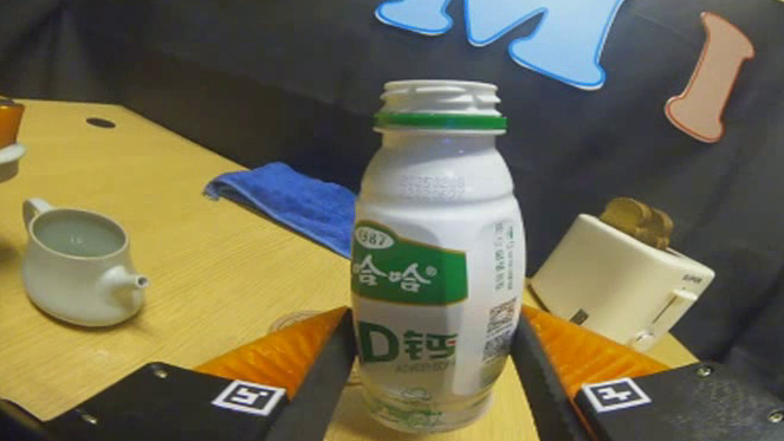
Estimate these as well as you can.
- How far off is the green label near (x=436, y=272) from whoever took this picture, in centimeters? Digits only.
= 10.4
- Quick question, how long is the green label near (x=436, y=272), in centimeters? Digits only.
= 3.4
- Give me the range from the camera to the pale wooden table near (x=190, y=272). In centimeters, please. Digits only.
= 22.7
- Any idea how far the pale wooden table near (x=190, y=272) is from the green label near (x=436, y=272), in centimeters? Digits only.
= 20.3
